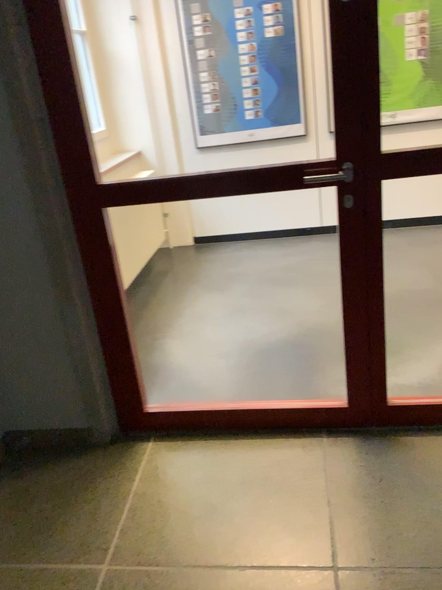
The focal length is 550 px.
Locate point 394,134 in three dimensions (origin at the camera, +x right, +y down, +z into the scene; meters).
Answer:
(1.34, -1.24, 4.23)

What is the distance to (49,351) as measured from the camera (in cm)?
226

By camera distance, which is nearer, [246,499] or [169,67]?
[246,499]

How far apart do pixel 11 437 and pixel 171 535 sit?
3.14 feet

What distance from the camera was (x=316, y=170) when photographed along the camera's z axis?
1.87 m

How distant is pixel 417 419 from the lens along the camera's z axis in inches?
87.9

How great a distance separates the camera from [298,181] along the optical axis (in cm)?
188

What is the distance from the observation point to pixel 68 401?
236 centimetres

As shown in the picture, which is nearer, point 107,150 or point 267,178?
point 267,178

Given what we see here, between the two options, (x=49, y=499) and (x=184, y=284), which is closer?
(x=49, y=499)

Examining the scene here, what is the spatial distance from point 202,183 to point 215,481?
1.10 m

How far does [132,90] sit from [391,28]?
205 cm

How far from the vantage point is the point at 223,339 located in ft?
10.4

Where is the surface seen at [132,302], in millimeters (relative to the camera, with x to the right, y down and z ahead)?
(-601, 52, 3756)

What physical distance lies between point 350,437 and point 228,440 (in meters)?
0.49

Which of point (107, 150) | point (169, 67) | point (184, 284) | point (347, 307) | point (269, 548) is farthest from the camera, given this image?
point (107, 150)

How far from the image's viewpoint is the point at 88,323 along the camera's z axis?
2.21 m

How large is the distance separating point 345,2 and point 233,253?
2896mm

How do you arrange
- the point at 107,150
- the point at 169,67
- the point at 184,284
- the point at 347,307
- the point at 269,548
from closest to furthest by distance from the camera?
the point at 269,548
the point at 347,307
the point at 184,284
the point at 169,67
the point at 107,150

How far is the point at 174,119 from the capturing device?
4478mm

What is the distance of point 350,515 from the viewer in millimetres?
1850

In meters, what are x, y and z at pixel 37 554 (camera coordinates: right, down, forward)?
(-0.61, 0.86, 1.87)

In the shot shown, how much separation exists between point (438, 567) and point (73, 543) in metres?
1.16
